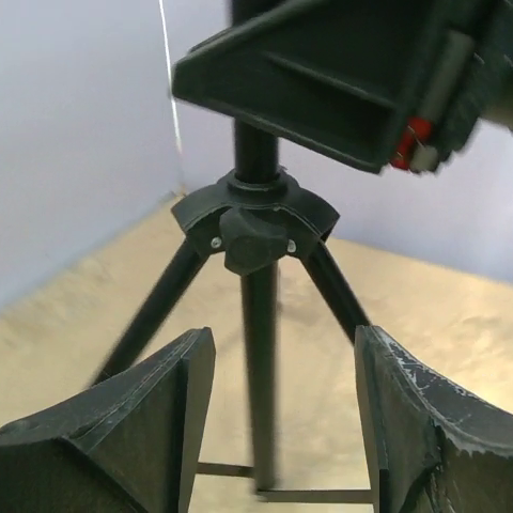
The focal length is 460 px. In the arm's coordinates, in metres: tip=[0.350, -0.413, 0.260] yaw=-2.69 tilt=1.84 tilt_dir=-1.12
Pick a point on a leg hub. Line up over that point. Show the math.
Leg hub: pixel (253, 224)
Where the gripper would land: below the picture
Error right in the picture ≈ -0.014 m
Error up in the picture ≈ 0.050 m
Picture right, in the arm's axes = (cos(yaw), sin(yaw)) = (cos(-2.69), sin(-2.69)) = (-0.900, -0.436)
Picture up, in the arm's axes = (-sin(yaw), cos(yaw)) = (0.436, -0.900)
Move = error right × picture right + error up × picture up = -0.014 × (-0.900, -0.436) + 0.050 × (0.436, -0.900) = (0.034, -0.039) m
New position = tip + move = (0.350, -0.413) + (0.034, -0.039) = (0.384, -0.452) m
Length of the move = √(0.034² + (-0.039)²) = 0.052 m
Lined up before moving (within 0.02 m)? 0.052 ≥ 0.02, so no
